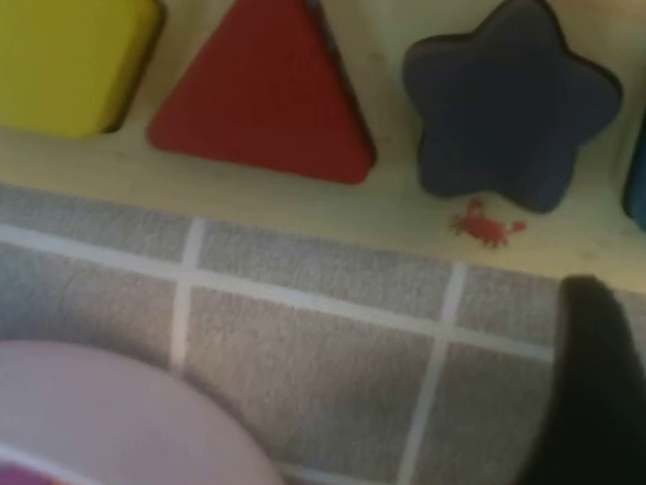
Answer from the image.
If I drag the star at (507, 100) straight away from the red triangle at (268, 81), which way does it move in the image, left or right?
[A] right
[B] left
[A] right
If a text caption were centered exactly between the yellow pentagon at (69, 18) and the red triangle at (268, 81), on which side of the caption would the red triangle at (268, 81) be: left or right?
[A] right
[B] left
[A] right
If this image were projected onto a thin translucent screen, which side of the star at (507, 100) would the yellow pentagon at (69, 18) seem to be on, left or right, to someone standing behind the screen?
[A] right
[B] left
[A] right
